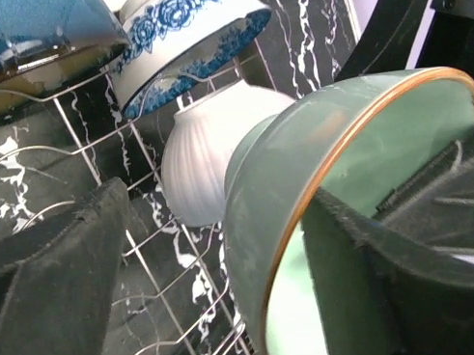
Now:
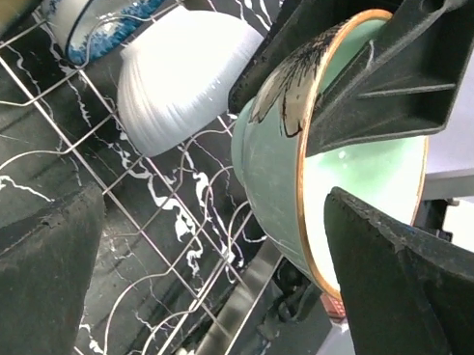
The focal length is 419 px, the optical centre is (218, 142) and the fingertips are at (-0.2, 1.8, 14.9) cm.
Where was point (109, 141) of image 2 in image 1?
[144, 191]
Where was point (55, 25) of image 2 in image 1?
[117, 82]
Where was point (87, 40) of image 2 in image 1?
[143, 94]
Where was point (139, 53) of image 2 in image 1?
[194, 122]
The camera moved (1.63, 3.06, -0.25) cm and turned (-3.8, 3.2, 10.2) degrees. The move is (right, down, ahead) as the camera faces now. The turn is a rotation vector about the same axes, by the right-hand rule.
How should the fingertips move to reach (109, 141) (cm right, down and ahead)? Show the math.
In image 1: (144, 191)
Lens distortion: small
With the camera's turn undone = (144, 191) rotated by (3.8, -3.2, -10.2) degrees = (128, 178)
Shift in y = 178 - 141 = 37 px
Pixels from centre = 178 - 142 = 36 px
Depth = (focal length * move down - pixels from centre * move ahead) / shift = (419 * 3.06 - 36 * (-0.25)) / 37 = (1282.14 - (-9)) / 37 = 1291.14 / 37 = 34.9 cm
Right of the camera = (x - centre x) * depth / focal length = (109 - 218) * 34.9 / 419 = -9.1 cm
Down from the camera = (y - centre y) * depth / focal length = (141 - 142) * 34.9 / 419 = -0.1 cm
From the fingertips = (right, down, depth) - fingertips = (-9.1, -0.1, 34.9) - (-0.2, 1.8, 14.9) = (-8.9, -1.9, 20.0) cm
Would the fingertips close on that exact spot? no
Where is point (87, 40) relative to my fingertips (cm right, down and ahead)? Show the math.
In image 1: (143, 94)
Lens distortion: small
With the camera's turn undone = (143, 94) rotated by (3.8, -3.2, -10.2) degrees = (108, 81)
Shift in y = 81 - 40 = 41 px
Pixels from centre = 81 - 142 = -61 px
Depth = (focal length * move down - pixels from centre * move ahead) / shift = (419 * 3.06 - (-61) * (-0.25)) / 41 = (1282.14 - 15.25) / 41 = 1266.89 / 41 = 30.9 cm
Right of the camera = (x - centre x) * depth / focal length = (87 - 218) * 30.9 / 419 = -9.7 cm
Down from the camera = (y - centre y) * depth / focal length = (40 - 142) * 30.9 / 419 = -7.5 cm
From the fingertips = (right, down, depth) - fingertips = (-9.7, -7.5, 30.9) - (-0.2, 1.8, 14.9) = (-9.5, -9.3, 16.0) cm
Would the fingertips close on that exact spot? no
